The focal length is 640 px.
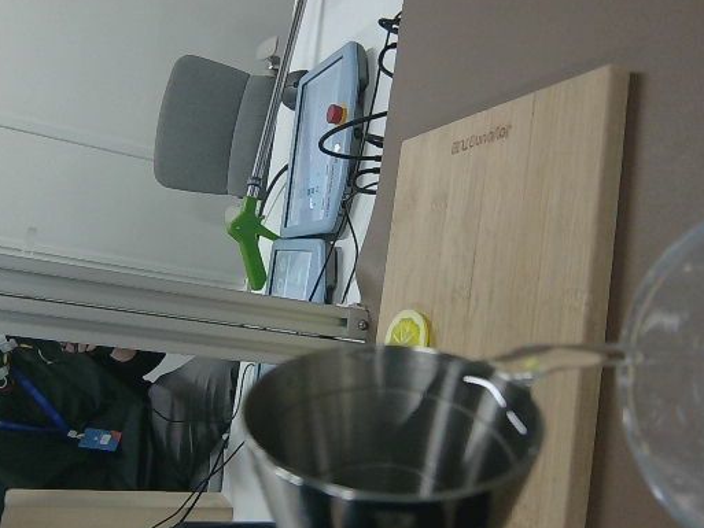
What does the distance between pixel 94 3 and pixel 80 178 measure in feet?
2.199

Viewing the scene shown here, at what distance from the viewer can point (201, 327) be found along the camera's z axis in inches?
21.48

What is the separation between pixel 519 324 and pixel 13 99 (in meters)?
2.314

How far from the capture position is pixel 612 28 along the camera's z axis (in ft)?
1.346

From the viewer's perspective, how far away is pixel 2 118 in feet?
7.205

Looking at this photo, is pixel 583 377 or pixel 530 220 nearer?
pixel 583 377

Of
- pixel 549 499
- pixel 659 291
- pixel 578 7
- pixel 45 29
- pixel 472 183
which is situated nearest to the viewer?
pixel 659 291

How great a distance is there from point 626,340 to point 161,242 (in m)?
2.452

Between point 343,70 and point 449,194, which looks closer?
point 449,194

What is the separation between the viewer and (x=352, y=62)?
95.9cm

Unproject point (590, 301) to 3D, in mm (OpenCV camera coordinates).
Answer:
(137, 21, 374)

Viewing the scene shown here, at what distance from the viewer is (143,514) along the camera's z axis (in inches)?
44.19

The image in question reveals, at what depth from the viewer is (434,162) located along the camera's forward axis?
54.0 centimetres

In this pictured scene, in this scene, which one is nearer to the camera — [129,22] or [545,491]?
[545,491]

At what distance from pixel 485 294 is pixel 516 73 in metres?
0.171

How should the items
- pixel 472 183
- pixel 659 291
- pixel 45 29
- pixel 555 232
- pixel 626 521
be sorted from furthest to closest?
pixel 45 29
pixel 472 183
pixel 555 232
pixel 626 521
pixel 659 291

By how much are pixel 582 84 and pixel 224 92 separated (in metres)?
1.840

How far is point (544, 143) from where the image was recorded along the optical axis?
0.426 m

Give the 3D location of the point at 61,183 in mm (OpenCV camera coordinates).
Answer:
(-1068, -297, 2286)

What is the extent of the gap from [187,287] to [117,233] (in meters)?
1.984

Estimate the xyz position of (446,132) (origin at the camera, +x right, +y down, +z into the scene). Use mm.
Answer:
(78, -109, 531)

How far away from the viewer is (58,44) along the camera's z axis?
2285 mm

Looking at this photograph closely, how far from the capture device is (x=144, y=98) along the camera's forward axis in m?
2.428
